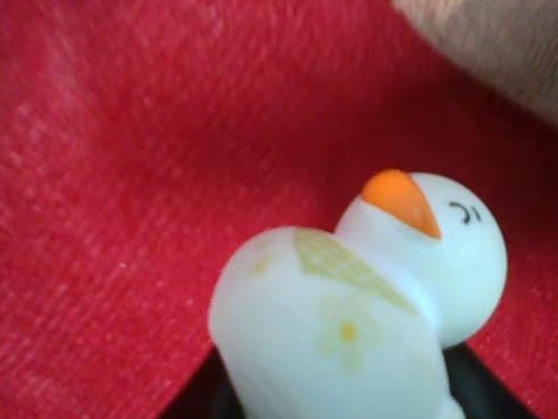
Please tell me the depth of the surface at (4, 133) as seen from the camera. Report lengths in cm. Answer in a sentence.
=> From the lens, the surface at (4, 133) is about 14.2 cm away.
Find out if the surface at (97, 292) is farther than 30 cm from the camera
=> no
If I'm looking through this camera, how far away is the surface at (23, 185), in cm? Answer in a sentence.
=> The surface at (23, 185) sits 14.7 cm from the camera.
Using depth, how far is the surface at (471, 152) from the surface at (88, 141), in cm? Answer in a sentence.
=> Between the surface at (471, 152) and the surface at (88, 141), the distance is 7.9 cm.
